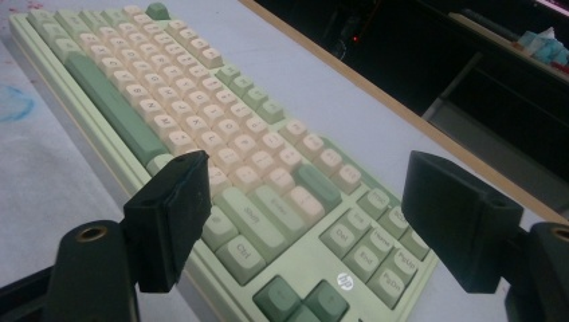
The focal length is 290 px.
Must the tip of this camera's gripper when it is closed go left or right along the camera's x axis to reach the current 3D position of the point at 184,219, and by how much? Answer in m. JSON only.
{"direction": "left", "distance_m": 0.035}

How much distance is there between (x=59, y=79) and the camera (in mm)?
209

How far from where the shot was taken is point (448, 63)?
1.43m

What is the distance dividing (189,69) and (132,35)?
6.6cm

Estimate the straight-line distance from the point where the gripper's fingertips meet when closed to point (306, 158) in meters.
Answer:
0.12

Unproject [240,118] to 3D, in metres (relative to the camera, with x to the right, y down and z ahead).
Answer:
(-0.034, -0.033, 0.228)

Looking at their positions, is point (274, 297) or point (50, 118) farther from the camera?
point (50, 118)

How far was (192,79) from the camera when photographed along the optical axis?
0.812 feet

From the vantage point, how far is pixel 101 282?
0.05 meters

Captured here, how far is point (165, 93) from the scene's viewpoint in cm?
22.1

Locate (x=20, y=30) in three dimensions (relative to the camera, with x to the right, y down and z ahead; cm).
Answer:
(-20.9, -10.4, 23.1)

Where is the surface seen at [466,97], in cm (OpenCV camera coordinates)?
(89.7, -31.3, 142.6)

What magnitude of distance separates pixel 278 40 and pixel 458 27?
84.4cm

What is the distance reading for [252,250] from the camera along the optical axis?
0.16 meters

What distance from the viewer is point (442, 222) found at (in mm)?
83

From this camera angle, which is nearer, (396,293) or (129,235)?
(129,235)

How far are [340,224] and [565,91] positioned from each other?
105.4 centimetres

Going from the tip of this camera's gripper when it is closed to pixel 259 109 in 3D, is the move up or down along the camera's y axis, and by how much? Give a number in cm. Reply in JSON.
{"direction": "up", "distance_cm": 5.0}

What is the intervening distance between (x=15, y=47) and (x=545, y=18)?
5.285 ft

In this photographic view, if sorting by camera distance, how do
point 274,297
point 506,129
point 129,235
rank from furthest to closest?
point 506,129, point 274,297, point 129,235

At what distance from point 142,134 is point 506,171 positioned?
5.560 ft

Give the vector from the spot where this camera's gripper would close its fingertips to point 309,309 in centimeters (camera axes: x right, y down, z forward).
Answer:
(0.4, 6.7, 3.2)

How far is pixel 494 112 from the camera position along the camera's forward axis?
1.37 metres

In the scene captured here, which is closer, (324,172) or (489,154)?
(324,172)

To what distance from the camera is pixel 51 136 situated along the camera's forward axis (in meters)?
0.20

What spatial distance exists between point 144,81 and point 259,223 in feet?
0.49

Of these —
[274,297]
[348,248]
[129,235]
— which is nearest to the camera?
[129,235]
